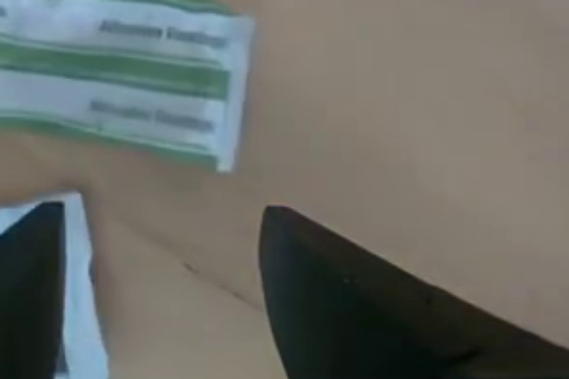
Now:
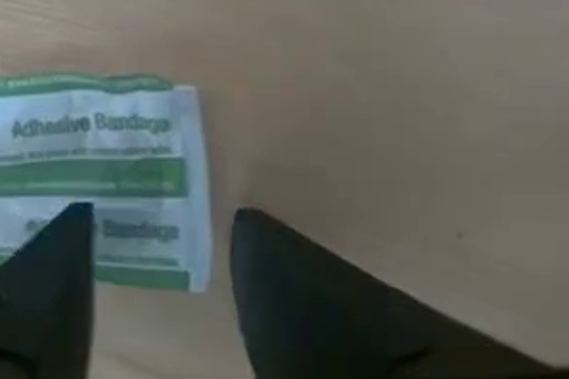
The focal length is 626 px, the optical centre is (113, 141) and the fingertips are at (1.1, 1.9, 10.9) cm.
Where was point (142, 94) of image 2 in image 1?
[211, 17]
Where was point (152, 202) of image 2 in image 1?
[198, 101]
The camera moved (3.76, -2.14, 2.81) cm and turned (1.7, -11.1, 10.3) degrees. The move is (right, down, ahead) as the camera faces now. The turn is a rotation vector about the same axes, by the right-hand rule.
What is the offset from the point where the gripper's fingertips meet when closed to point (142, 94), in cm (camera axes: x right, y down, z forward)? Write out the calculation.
In image 1: (211, 17)
Lens distortion: small
Corrected for the turn = (211, 17) rotated by (-1.7, 11.1, -10.3) degrees = (315, 3)
Parallax in x = 315 - 142 = 173 px
Pixels from centre = 315 - 113 = 202 px
Depth = (focal length * move right - pixels from centre * move ahead) / parallax = (626 * 3.76 - 202 * 2.81) / 173 = (2353.76 - 567.62) / 173 = 1786.14 / 173 = 10.3 cm
Right of the camera = (x - centre x) * depth / focal length = (142 - 113) * 10.3 / 626 = 0.5 cm
Down from the camera = (y - centre y) * depth / focal length = (94 - 141) * 10.3 / 626 = -0.8 cm
Offset = (right, down, depth) - fingertips = (0.5, -0.8, 10.3) - (1.1, 1.9, 10.9) = (-0.6, -2.7, -0.6) cm
Would closing now pinch that exact spot? no
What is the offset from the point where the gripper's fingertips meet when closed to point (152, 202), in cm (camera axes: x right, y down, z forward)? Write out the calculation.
In image 1: (198, 101)
Lens distortion: small
Corrected for the turn = (198, 101) rotated by (-1.7, 11.1, -10.3) degrees = (318, 92)
Parallax in x = 318 - 152 = 166 px
Pixels from centre = 318 - 113 = 205 px
Depth = (focal length * move right - pixels from centre * move ahead) / parallax = (626 * 3.76 - 205 * 2.81) / 166 = (2353.76 - 576.05) / 166 = 1777.71 / 166 = 10.7 cm
Right of the camera = (x - centre x) * depth / focal length = (152 - 113) * 10.7 / 626 = 0.7 cm
Down from the camera = (y - centre y) * depth / focal length = (202 - 141) * 10.7 / 626 = 1.0 cm
Offset = (right, down, depth) - fingertips = (0.7, 1.0, 10.7) - (1.1, 1.9, 10.9) = (-0.4, -0.9, -0.2) cm
Would closing now pinch that exact spot? yes
